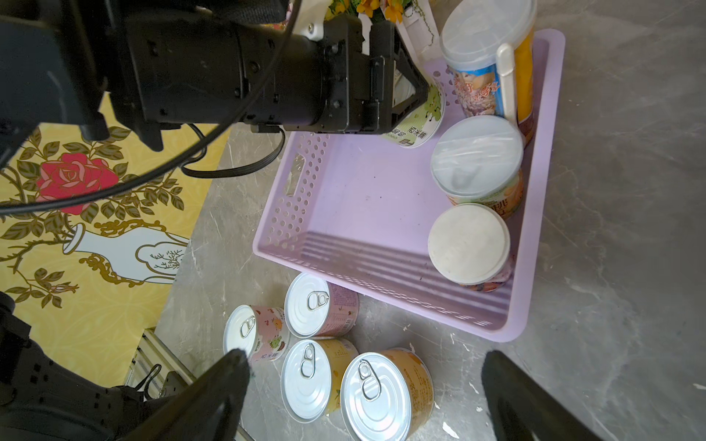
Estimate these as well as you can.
To line the gripper up with the small white-lidded can near 322,307, it needs to move 4.7 centimeters to the left.
